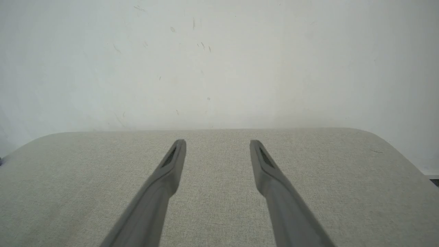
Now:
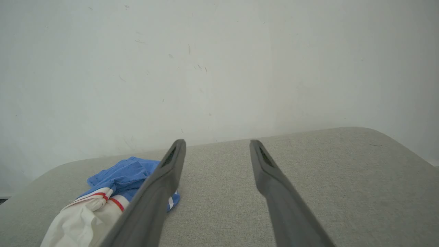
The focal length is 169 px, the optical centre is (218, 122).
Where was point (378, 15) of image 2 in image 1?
[401, 14]
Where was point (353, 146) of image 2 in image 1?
[353, 149]
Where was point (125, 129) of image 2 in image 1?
[116, 104]
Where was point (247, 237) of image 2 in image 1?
[239, 236]
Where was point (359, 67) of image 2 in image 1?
[370, 68]
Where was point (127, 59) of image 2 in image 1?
[123, 27]
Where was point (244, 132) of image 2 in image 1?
[242, 120]
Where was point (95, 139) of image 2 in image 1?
[84, 111]
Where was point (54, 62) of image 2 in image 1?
[41, 23]
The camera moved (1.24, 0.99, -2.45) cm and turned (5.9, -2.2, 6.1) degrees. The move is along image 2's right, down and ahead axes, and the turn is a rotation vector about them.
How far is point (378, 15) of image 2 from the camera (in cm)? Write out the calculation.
Match in image 1: (401, 14)
Lens distortion: too large to triangulate
Depth by eye ≈ 40.0 cm
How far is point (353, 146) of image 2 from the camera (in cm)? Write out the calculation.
Match in image 1: (353, 149)
Lens distortion: small
Corrected for the turn = (353, 149) rotated by (-5.9, 2.2, -6.1) degrees = (370, 153)
Disparity in x = 370 - 353 = 17 px
Pixels from centre = 370 - 218 = 152 px
Depth = (focal length × move right - pixels from centre × move ahead) / disparity = (169 × 1.24 - 152 × (-2.45)) / 17 = (209.56 - (-372.4)) / 17 = 581.96 / 17 = 34.2 cm
